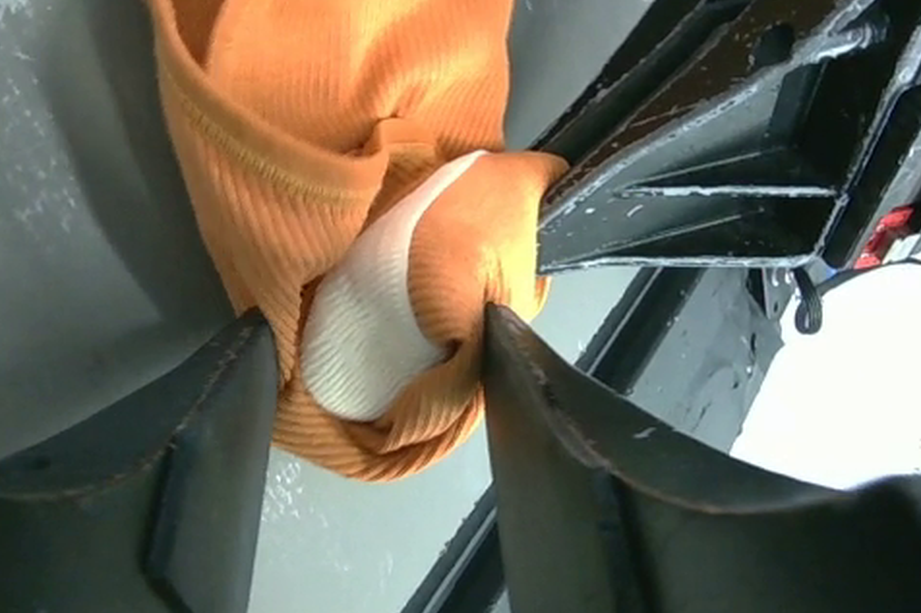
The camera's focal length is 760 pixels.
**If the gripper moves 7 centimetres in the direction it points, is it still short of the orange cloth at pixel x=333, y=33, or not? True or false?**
False.

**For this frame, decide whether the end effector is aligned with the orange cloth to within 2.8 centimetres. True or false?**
False.

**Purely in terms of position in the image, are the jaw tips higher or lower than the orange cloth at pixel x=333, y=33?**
Lower.

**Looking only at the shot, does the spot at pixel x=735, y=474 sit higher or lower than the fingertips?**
Lower.

